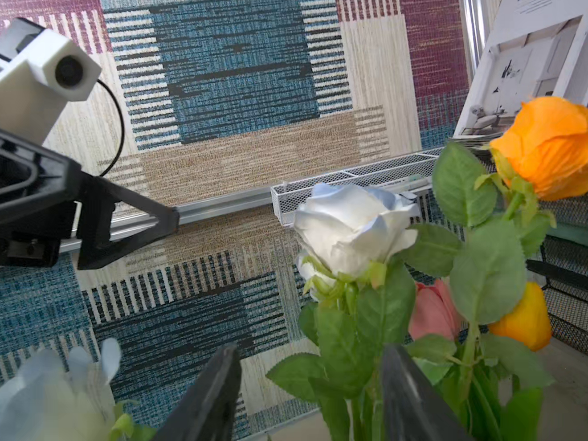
[request] Does a rightward nudge carry the pink tulip at 434,313 toward the centre or away from the centre of the image?
[reply] away from the centre
[request] If the pink tulip at 434,313 were slid sideways to the nearer side edge of the photo, which edge would it reach, right or left?
[reply] right
